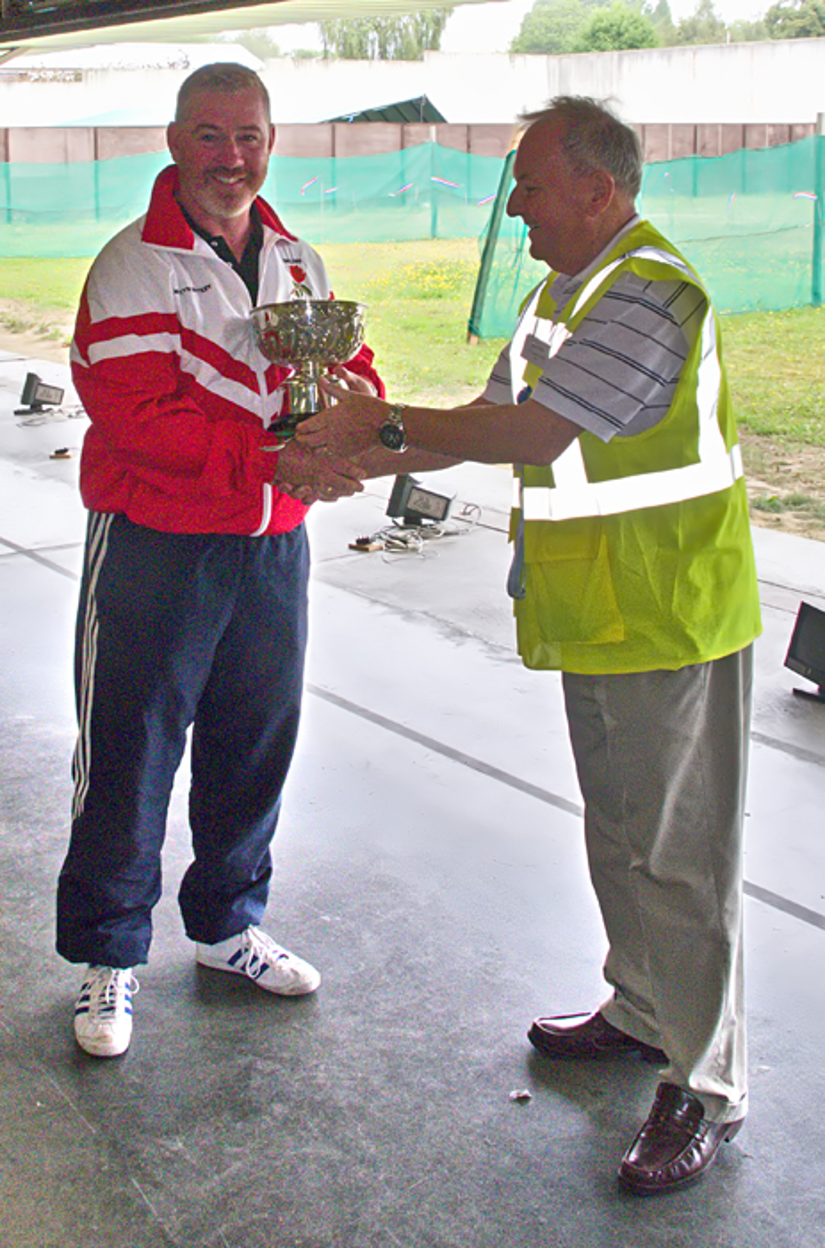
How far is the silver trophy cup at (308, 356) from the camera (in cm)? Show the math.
Edge pixels: (288, 301), (288, 439)
Actual size ≈ 24.8 cm
Size in the image = 439 - 301 = 138 px
Focal length ≈ 1340 px
Depth = focal length * actual size / size in the image = 1340 * 24.8 / 138 = 240.8 cm
